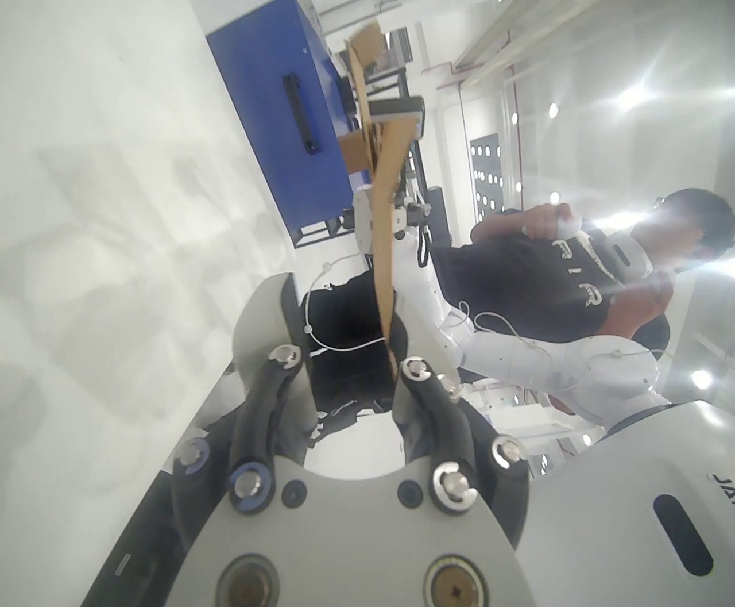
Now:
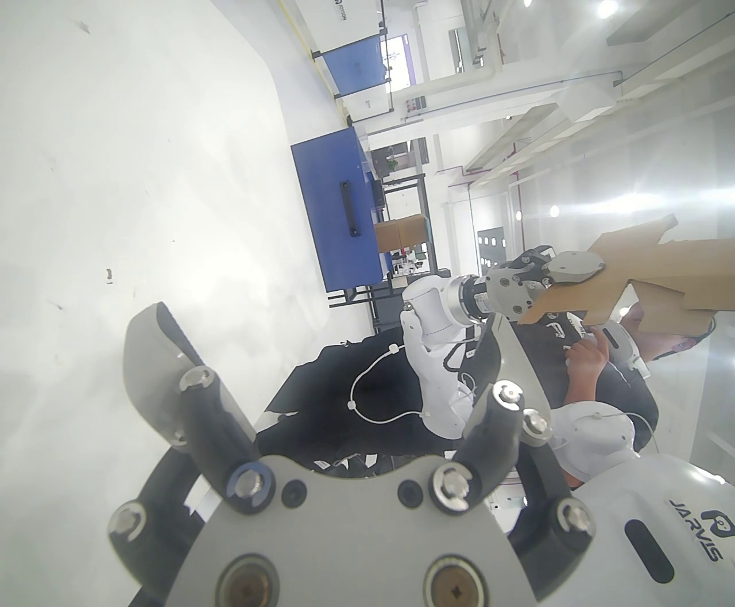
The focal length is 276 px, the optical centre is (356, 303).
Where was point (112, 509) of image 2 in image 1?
out of view
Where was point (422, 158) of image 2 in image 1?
[404, 56]
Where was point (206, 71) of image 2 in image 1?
out of view
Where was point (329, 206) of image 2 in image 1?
[273, 114]
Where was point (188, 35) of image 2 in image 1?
out of view
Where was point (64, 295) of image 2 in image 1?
out of view
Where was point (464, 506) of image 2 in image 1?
on the gripper
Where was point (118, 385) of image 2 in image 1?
out of view
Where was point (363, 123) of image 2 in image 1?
[330, 15]
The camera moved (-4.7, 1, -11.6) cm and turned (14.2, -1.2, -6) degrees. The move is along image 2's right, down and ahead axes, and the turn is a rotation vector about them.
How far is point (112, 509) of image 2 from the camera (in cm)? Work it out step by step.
Same point in image 1: out of view, so can't triangulate
Estimated depth ≈ 16.5 cm
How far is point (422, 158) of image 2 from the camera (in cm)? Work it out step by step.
Same point in image 1: (404, 56)
Lens distortion: too large to triangulate
Estimated depth ≈ 705.0 cm
